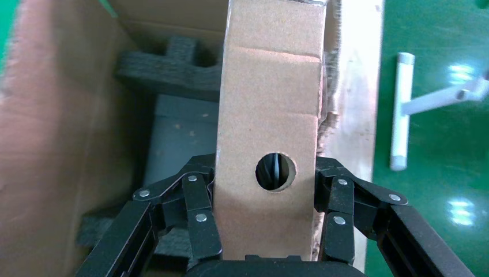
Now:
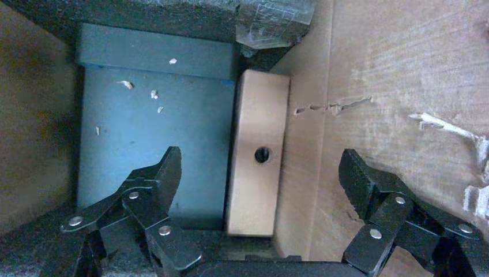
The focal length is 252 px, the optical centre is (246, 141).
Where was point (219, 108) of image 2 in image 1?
hidden
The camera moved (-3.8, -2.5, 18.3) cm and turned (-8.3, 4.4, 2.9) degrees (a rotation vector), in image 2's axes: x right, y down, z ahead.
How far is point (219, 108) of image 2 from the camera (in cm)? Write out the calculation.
In image 1: hidden, so can't triangulate
Depth ≈ 30.2 cm
